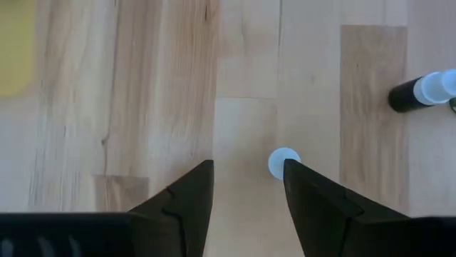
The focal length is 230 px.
Lining up with the dark bottle at 420,91 — what's the left/right and up/down move for the gripper?
Options: 10.0 centimetres left / 3.2 centimetres down | 10.0 centimetres right / 3.2 centimetres up | 10.0 centimetres left / 3.2 centimetres up | 10.0 centimetres right / 3.2 centimetres down
10.0 centimetres right / 3.2 centimetres up
How far forward of the tool tip is the dark bottle at 420,91, along the tool axis?
Options: 3.5 centimetres | 2.2 centimetres
3.5 centimetres
